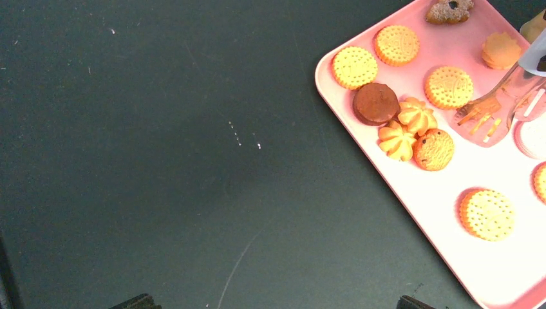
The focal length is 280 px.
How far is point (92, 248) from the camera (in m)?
0.28
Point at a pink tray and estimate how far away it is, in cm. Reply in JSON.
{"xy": [499, 268], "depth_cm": 26.0}
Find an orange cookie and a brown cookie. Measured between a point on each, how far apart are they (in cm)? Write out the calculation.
Orange cookie: at (448, 84), depth ≈ 29.0 cm
Brown cookie: at (434, 145), depth ≈ 27.1 cm
Difference across the image ≈ 6.9 cm
Depth difference = 29.0 - 27.1 = 1.9 cm
Straight-line distance = sqrt(difference across the image^2 + depth difference^2) = sqrt(6.9^2 + 1.9^2) = 7.2 cm
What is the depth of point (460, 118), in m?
0.28
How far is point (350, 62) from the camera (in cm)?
29.8
